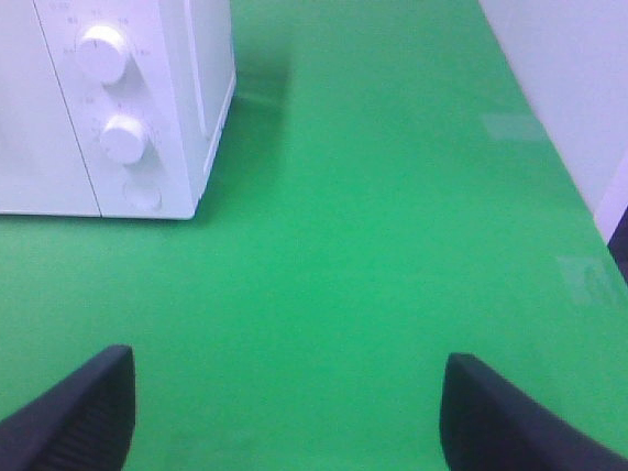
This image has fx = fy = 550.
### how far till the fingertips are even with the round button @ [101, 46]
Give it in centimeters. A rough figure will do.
approx. 33 cm

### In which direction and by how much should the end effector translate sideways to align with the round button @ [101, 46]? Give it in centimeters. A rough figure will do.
13 cm to the left

